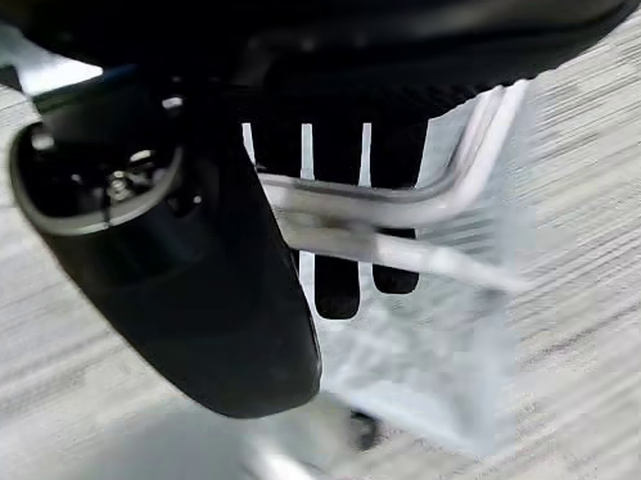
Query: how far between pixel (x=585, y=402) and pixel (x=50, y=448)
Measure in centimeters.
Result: 80.5 cm.
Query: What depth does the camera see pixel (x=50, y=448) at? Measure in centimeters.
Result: 56.7 cm.
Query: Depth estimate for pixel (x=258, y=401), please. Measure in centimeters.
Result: 8.3 cm.
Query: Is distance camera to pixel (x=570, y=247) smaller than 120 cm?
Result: Yes.
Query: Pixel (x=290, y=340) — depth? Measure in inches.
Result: 3.1 in.
